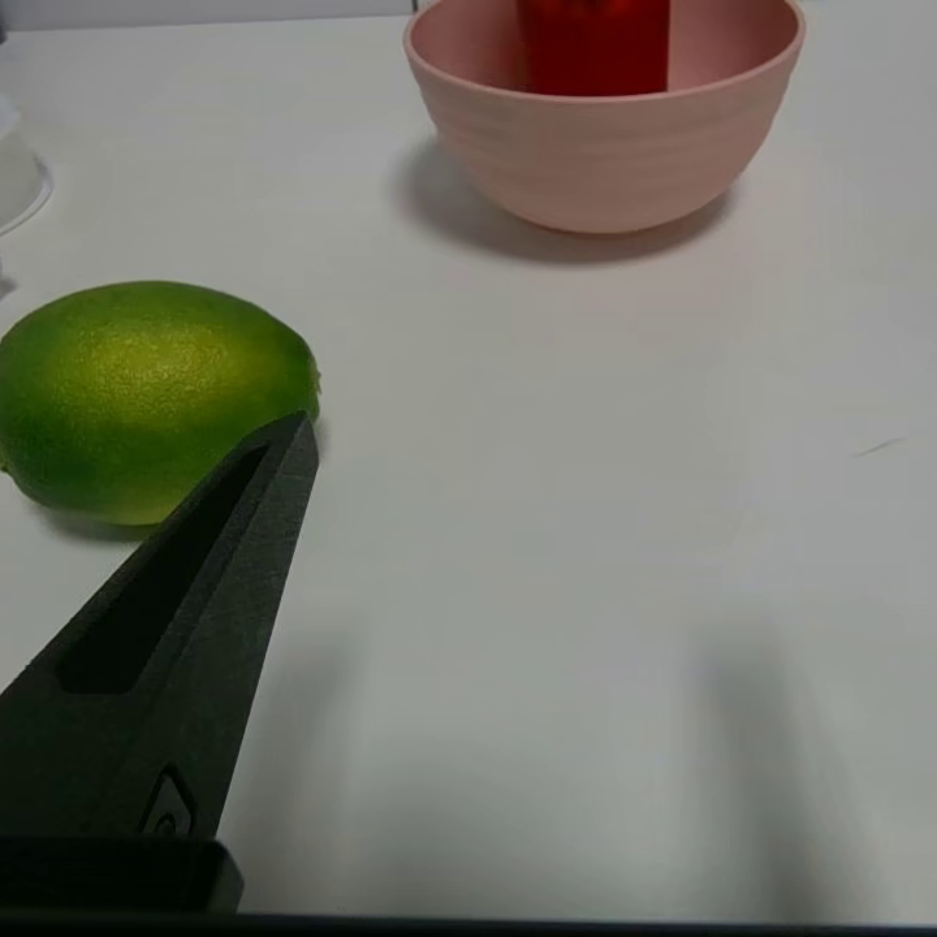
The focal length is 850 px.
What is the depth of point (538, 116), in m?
0.274
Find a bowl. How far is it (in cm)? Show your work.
Location: (591, 164)
Edges: (431, 117), (773, 117)
Size in pixels = 773 - 431 = 342 px
Physical size ≈ 12.2 cm
Depth = focal length · physical size / size in pixels = 850 · 12.2 / 342 = 30.3 cm
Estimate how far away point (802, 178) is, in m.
0.381
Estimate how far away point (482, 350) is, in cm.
30.1
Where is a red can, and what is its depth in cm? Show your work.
Location: (597, 40)
Edges: (526, 48), (669, 48)
Size in pixels = 669 - 526 = 143 px
Physical size ≈ 5.5 cm
Depth = focal length · physical size / size in pixels = 850 · 5.5 / 143 = 32.7 cm
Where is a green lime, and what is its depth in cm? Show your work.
Location: (146, 368)
Edges: (9, 473), (260, 309)
Size in pixels = √((260 - 9)² + (473 - 309)²) = 300 px
Physical size ≈ 7.7 cm
Depth = focal length · physical size / size in pixels = 850 · 7.7 / 300 = 21.8 cm
